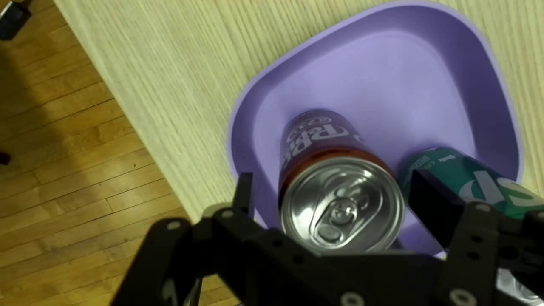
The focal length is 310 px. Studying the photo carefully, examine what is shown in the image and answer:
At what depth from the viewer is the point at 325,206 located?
141 mm

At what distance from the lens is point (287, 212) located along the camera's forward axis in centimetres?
14.5

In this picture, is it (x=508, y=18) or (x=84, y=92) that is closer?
(x=508, y=18)

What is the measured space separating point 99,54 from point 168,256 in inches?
7.78

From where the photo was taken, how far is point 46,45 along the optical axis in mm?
942

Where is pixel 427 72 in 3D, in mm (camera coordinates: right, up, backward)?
(109, 57, -223)

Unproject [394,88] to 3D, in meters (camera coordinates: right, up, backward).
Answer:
(0.087, 0.047, -0.227)

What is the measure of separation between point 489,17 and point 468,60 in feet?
0.13

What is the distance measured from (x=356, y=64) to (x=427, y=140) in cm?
8.0

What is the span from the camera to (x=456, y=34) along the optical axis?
0.649 feet

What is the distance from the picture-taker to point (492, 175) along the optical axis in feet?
0.59

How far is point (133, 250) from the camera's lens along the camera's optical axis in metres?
1.17

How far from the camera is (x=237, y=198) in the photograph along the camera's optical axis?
13.1 cm

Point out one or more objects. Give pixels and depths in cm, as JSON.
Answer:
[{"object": "green Sprite can", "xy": [471, 178], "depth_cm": 18.2}, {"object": "Dr Pepper can", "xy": [342, 208], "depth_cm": 14.1}]

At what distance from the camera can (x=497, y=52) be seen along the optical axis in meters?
0.22

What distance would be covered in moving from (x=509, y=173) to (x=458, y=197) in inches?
4.93

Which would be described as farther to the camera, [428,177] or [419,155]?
[419,155]

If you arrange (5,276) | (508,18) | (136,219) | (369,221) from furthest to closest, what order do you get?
(5,276) > (136,219) > (508,18) > (369,221)
